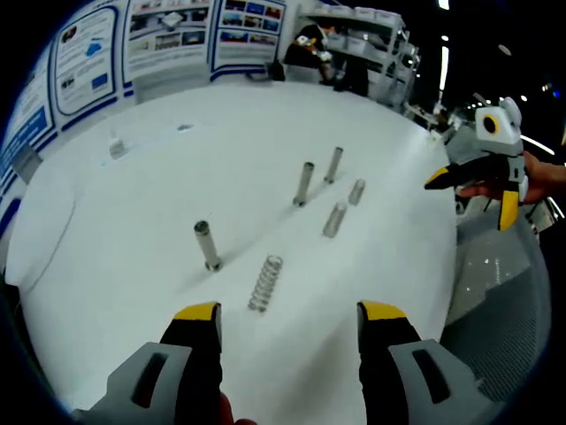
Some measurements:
the spot at 329,233 distance from lens (mm) = 206
shallower of the spot at 145,138 and the spot at 348,126 = spot at 145,138
closer to camera (the spot at 301,150 vs the spot at 132,272) = spot at 132,272
distance from camera to the spot at 238,233 (mm) = 193
the spot at 175,290 distance from lens (mm) = 139
